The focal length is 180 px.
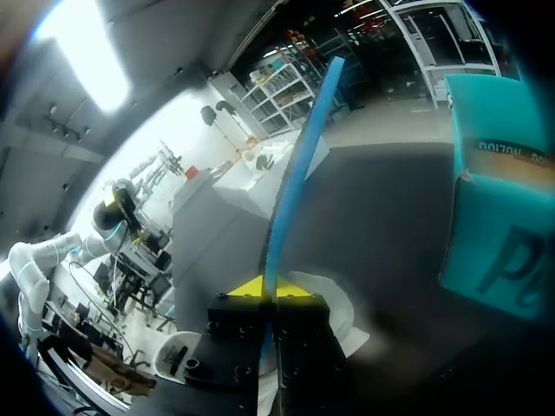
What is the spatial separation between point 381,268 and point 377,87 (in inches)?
184.71

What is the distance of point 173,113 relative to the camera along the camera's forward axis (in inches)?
144.48

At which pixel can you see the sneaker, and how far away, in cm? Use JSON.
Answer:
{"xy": [342, 316], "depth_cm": 13.6}

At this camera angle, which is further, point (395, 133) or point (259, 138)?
point (259, 138)

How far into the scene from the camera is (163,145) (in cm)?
138.0

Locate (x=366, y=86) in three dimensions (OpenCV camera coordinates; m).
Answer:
(2.293, -3.007, 3.254)

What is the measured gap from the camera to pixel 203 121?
4.106 m

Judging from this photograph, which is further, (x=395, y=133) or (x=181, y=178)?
(x=181, y=178)

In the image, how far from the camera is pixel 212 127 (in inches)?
167.14

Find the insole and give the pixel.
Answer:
(299, 173)

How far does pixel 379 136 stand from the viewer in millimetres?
1833

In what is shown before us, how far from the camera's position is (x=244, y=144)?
4.781 meters

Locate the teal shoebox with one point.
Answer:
(493,217)

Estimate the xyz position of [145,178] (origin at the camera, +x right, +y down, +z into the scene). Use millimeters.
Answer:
(-1744, -428, 2064)

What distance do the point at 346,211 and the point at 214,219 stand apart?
0.562m

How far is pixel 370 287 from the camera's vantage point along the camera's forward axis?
0.194 metres

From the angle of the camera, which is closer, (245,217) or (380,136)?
(245,217)

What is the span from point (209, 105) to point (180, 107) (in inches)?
30.77

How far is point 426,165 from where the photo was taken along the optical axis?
0.812 ft

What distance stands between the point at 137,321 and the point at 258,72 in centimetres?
574.1
